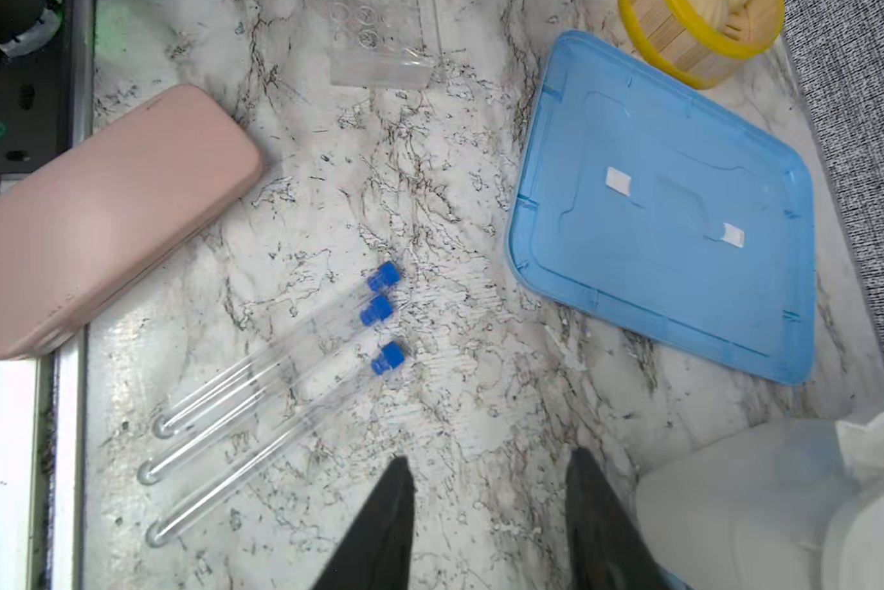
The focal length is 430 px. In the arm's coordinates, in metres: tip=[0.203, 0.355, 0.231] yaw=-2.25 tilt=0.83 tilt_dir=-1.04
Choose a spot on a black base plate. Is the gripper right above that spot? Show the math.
Black base plate: at (44, 117)
Going straight down, the gripper lands at: (363, 408)
Gap right in the picture: about -0.197 m
Gap up in the picture: about 0.157 m
Picture right, in the arm's axes = (cos(yaw), sin(yaw)) = (cos(-2.25), sin(-2.25)) = (-0.628, -0.778)
Picture up, in the arm's axes = (-sin(yaw), cos(yaw)) = (0.778, -0.628)
Move = gap right * picture right + gap up * picture up = -0.197 * (-0.628, -0.778) + 0.157 * (0.778, -0.628) = (0.246, 0.055) m
Goal = tip + move = (0.203, 0.355) + (0.246, 0.055) = (0.449, 0.410) m
Distance to move = sqrt(0.246^2 + 0.055^2) = 0.252 m
Lined up (within 0.02 m)? 0.252 >= 0.02, so no
